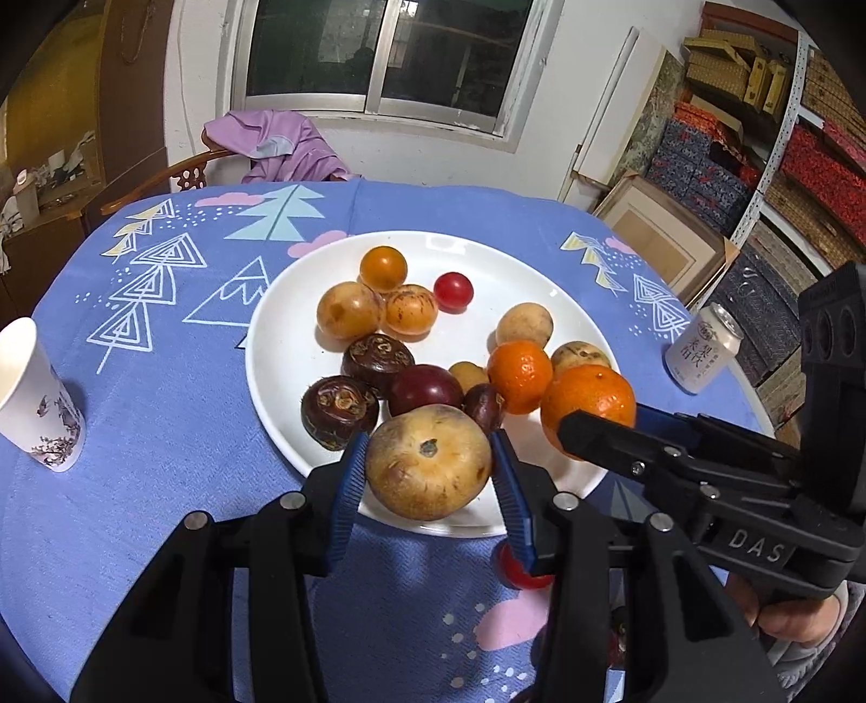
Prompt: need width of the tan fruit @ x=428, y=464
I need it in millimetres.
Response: 43 mm

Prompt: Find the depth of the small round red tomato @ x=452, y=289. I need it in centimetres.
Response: 25.5 cm

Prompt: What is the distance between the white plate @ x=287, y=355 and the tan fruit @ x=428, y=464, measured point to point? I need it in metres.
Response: 0.134 m

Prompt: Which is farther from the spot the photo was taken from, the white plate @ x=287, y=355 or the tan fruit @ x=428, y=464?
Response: the white plate

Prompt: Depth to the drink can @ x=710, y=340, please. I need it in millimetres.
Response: 243 mm

